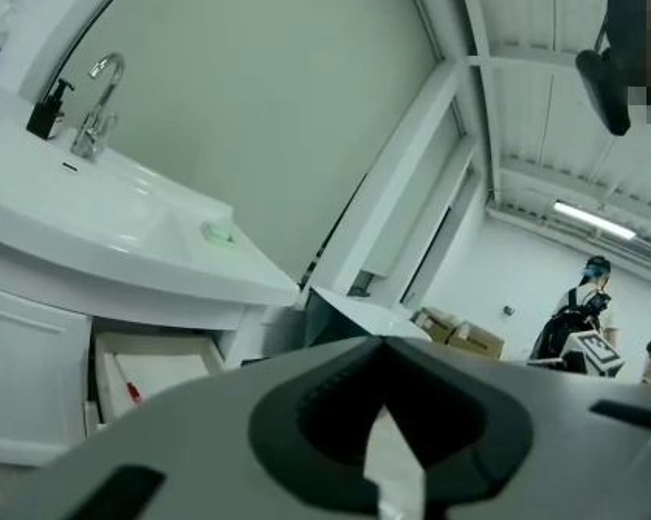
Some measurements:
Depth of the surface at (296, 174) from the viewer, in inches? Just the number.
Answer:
47.6
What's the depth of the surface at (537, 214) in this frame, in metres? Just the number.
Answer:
2.816
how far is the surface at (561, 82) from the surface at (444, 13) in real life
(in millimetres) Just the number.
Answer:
1156
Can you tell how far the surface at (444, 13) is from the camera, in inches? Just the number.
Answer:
35.3
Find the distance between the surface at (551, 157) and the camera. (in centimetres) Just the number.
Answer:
170.9
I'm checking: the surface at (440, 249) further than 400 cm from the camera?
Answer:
no
